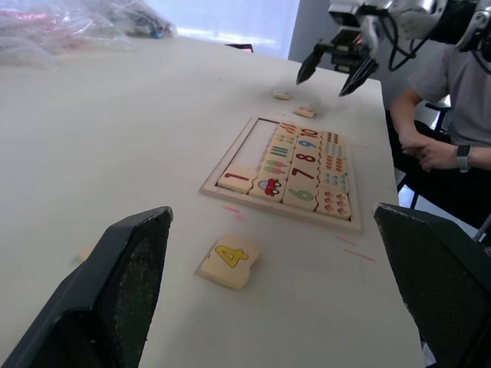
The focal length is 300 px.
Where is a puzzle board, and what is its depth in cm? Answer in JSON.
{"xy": [287, 169], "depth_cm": 29.0}
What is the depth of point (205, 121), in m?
0.36
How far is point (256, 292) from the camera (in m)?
0.17
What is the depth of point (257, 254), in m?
0.20
